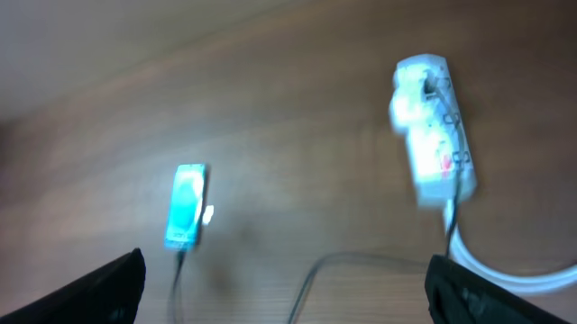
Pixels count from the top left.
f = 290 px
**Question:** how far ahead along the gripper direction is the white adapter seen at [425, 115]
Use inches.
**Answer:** 11.4 inches

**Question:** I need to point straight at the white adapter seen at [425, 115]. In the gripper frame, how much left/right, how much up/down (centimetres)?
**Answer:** right by 17.6 centimetres; down by 3.0 centimetres

